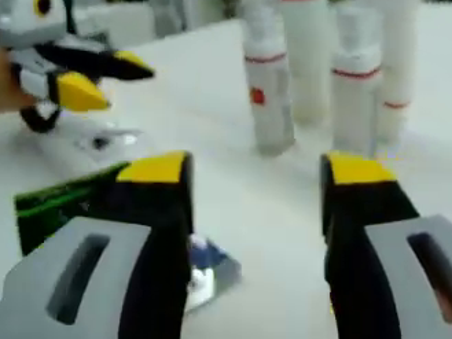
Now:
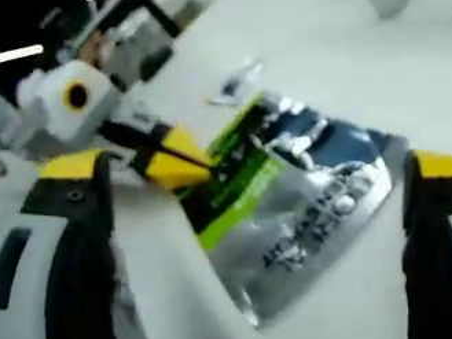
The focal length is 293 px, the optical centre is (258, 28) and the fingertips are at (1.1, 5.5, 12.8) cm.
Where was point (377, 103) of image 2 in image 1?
[221, 224]
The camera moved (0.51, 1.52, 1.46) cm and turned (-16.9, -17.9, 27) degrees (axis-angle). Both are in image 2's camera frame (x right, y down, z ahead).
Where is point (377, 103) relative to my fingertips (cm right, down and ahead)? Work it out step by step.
In image 1: (221, 224)
Lens distortion: too large to triangulate
Depth by eye: about 15.9 cm
Right of the camera: about 7.0 cm
Down from the camera: about 4.5 cm
From the fingertips = (right, down, depth) - fingertips = (7.0, 4.5, 15.9) - (1.1, 5.5, 12.8) = (5.9, -1.0, 3.1) cm
Between the fingers? no
